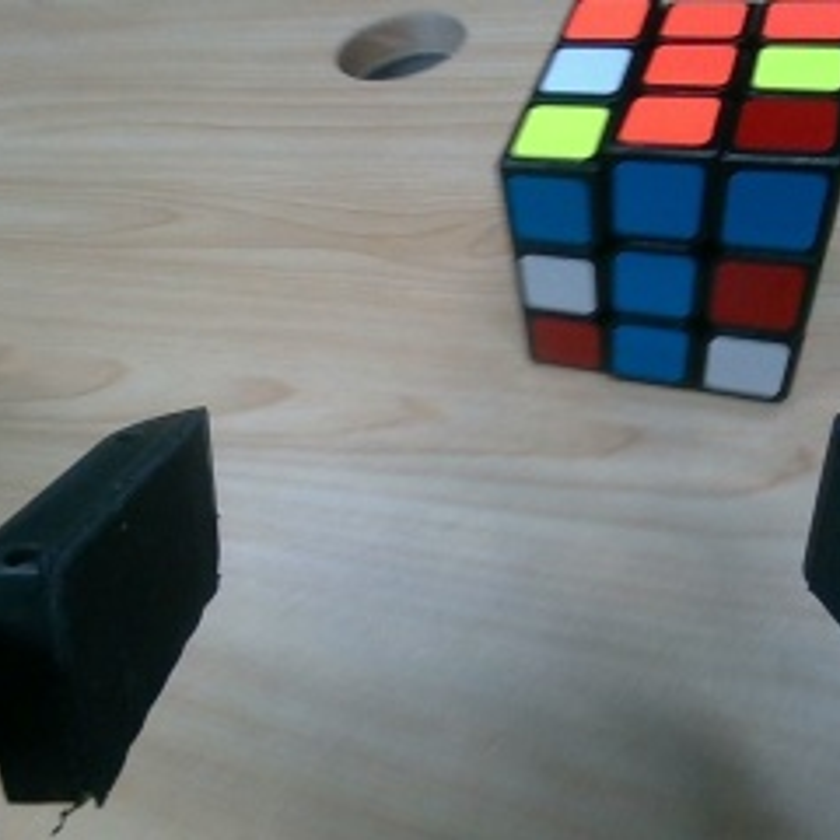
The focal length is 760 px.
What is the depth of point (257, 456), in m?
0.18
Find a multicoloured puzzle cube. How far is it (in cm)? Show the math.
Location: (677, 155)
Edge pixels: (506, 155), (835, 204)
Size in pixels = √((835 - 506)² + (204 - 155)²) = 333 px
Real size ≈ 5.4 cm
Depth = focal length · real size / size in pixels = 760 · 5.4 / 333 = 12.3 cm
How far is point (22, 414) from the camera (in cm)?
19.9
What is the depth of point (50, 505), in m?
0.07
